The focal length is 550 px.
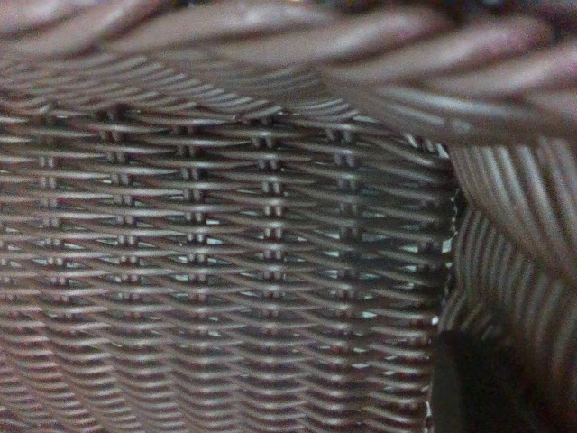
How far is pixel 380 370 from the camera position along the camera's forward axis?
22.0 centimetres

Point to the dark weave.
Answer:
(225, 271)

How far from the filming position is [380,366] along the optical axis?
21.9 centimetres
